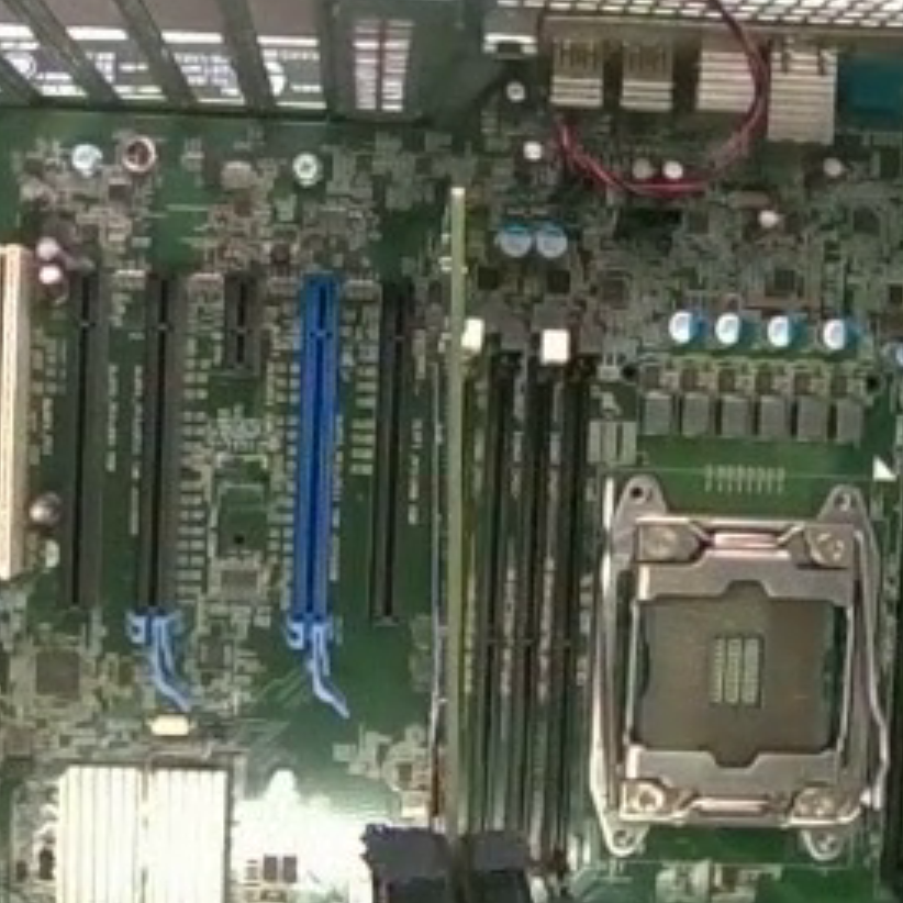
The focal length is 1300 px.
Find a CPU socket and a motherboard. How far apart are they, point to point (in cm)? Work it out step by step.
CPU socket: at (733, 647), depth ≈ 35.2 cm
Motherboard: at (357, 479), depth ≈ 35.0 cm
Offset in the image plane ≈ 11.1 cm
Depth offset = 35.2 - 35.0 = 0.2 cm
Distance = √(offset in the image plane² + depth offset²) = √(11.1² + 0.2²) = 11.1 cm
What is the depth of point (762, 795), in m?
0.352
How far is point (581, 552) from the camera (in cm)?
35.0
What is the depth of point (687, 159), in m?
0.349
